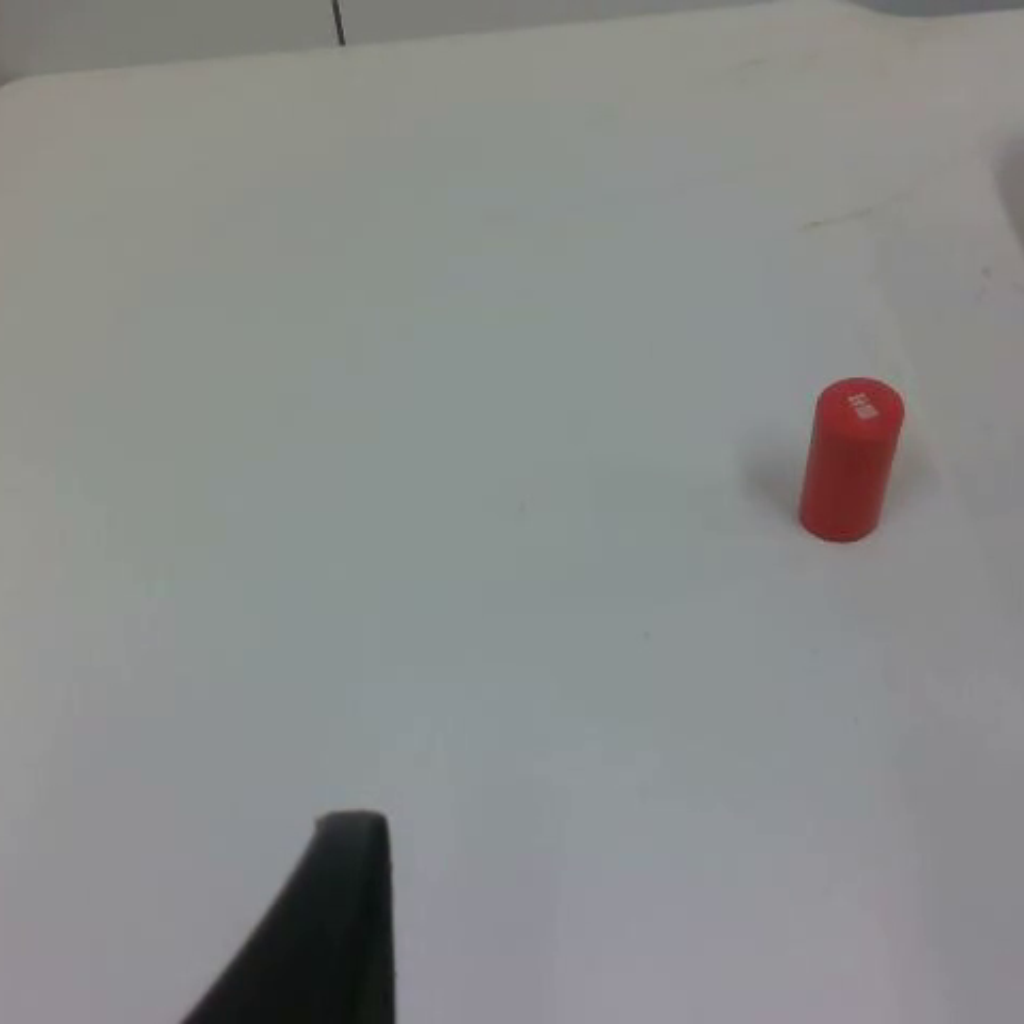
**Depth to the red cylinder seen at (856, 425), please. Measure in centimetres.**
44.5 cm.

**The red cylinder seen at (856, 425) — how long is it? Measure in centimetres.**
6.1 cm.

